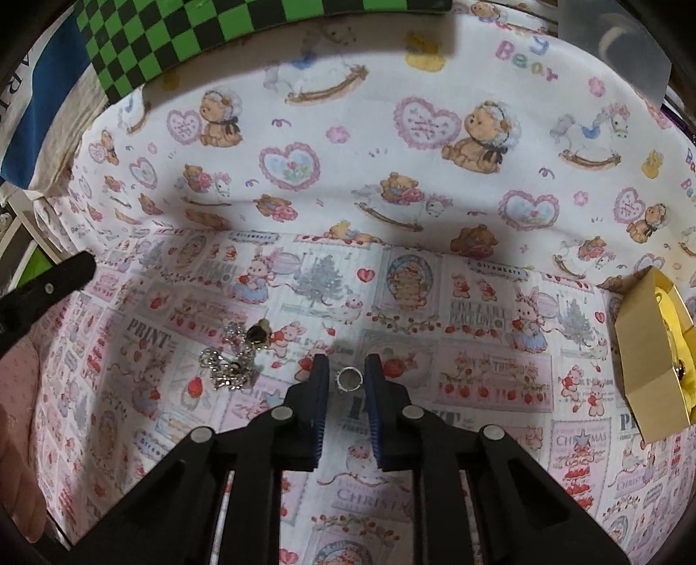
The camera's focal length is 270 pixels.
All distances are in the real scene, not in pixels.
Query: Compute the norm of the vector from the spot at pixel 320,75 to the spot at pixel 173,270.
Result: ~17.7 cm
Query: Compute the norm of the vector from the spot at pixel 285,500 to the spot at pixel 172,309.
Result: ~14.2 cm
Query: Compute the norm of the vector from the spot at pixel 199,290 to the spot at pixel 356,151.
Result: ~13.6 cm
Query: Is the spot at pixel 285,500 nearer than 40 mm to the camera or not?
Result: no
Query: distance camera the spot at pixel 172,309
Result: ~15.8 cm
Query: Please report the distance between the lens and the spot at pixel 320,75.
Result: ~8.3 cm
